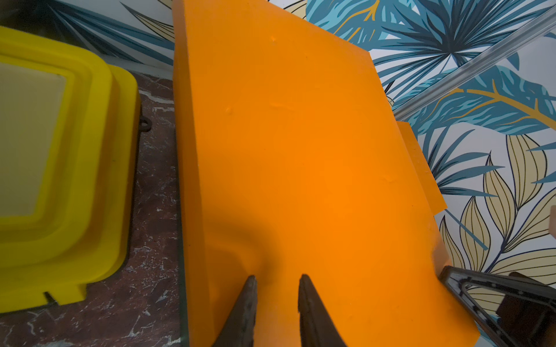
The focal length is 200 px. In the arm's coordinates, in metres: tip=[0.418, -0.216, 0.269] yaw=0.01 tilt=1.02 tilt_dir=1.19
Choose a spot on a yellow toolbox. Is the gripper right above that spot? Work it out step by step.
Yellow toolbox: at (70, 103)
Spot straight below the gripper: (265, 281)
Offset right in the image ≈ -0.126 m
Offset up in the image ≈ 0.106 m
Image right, in the arm's axes = (cos(yaw), sin(yaw)) = (cos(0.01), sin(0.01)) = (1.000, 0.010)
Image up, in the arm's axes = (-sin(yaw), cos(yaw)) = (-0.010, 1.000)
Move = offset right * image right + offset up * image up = -0.126 * (1.000, 0.010) + 0.106 * (-0.010, 1.000) = (-0.127, 0.105) m
Target = tip + move = (0.418, -0.216) + (-0.127, 0.105) = (0.291, -0.111) m
Length of the move = sqrt((-0.127)^2 + 0.105^2) = 0.165 m
Lined up (within 0.02 m)? 0.165 >= 0.02, so no
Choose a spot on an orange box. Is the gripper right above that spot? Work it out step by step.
Orange box: at (304, 197)
Spot straight below the gripper: (265, 281)
Offset right in the image ≈ 0.028 m
Offset up in the image ≈ 0.050 m
Image right, in the arm's axes = (cos(yaw), sin(yaw)) = (cos(0.01), sin(0.01)) = (1.000, 0.010)
Image up, in the arm's axes = (-sin(yaw), cos(yaw)) = (-0.010, 1.000)
Move = offset right * image right + offset up * image up = 0.028 * (1.000, 0.010) + 0.050 * (-0.010, 1.000) = (0.028, 0.050) m
Target = tip + move = (0.418, -0.216) + (0.028, 0.050) = (0.446, -0.166) m
Length of the move = sqrt(0.028^2 + 0.050^2) = 0.057 m
Lined up (within 0.02 m)? 0.057 >= 0.02, so no
